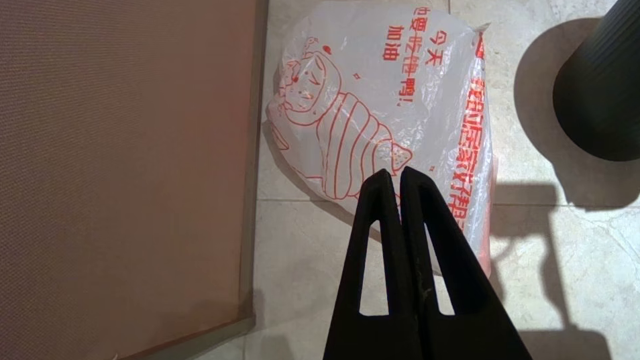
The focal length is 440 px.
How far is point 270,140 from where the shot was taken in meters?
0.707

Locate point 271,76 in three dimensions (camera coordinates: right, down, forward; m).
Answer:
(-0.079, -0.166, 0.723)

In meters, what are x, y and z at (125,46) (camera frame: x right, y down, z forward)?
(-0.142, -0.097, 0.336)

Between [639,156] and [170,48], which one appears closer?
[170,48]

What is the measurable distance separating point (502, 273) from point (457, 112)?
25.6cm

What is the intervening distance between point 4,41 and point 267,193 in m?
0.464

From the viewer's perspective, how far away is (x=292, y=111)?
56.5 cm

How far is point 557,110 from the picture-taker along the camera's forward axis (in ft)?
2.220

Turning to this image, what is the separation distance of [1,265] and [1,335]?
0.120 feet

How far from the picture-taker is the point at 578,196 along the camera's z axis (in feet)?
2.123

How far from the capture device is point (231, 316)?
1.864 ft

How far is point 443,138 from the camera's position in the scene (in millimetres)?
565

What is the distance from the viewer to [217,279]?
0.525 metres

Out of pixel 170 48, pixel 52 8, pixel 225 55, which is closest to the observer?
pixel 52 8

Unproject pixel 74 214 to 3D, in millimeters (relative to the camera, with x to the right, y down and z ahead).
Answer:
(-154, 22, 286)

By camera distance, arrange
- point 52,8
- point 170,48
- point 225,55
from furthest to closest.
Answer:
point 225,55 → point 170,48 → point 52,8

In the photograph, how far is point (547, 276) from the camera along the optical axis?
626 millimetres

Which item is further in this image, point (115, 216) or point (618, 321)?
point (618, 321)

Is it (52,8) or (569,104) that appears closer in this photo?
(52,8)

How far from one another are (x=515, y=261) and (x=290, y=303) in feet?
1.131

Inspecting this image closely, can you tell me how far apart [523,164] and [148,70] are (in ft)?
1.792

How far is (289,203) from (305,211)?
2.8cm

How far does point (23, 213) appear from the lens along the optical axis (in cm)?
24.7
